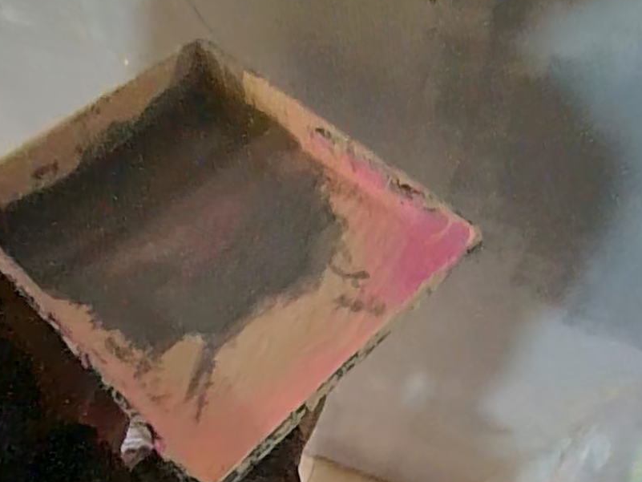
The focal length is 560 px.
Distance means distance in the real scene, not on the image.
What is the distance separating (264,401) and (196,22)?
528mm

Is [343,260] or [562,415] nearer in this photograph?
[343,260]

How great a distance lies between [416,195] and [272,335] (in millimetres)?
169

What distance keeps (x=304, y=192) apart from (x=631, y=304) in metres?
0.569

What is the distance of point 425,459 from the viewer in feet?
5.882

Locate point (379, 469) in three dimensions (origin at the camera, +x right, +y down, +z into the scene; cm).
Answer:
(21.7, 83.9, 206.5)

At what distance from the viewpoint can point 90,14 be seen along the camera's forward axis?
2.570ft

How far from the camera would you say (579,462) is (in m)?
1.073

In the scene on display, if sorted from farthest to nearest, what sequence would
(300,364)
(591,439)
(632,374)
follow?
1. (591,439)
2. (632,374)
3. (300,364)

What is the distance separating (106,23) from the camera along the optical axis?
790 mm

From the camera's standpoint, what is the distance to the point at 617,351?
0.906 m

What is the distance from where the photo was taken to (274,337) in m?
0.431

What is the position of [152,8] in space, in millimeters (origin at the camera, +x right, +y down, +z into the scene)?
(-220, -305, 736)

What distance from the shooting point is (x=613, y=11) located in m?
0.493

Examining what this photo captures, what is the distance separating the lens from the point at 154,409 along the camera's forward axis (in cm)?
39.3

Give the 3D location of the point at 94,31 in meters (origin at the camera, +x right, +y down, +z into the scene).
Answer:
(-0.325, -0.301, 0.811)

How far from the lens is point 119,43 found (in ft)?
2.698

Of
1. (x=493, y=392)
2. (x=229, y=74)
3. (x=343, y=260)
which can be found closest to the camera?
(x=343, y=260)

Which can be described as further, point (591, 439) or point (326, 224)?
point (591, 439)

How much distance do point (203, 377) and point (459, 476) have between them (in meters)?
1.620

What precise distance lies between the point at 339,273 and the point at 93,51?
2.040ft

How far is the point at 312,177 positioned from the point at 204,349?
0.198m

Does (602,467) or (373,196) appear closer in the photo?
(373,196)
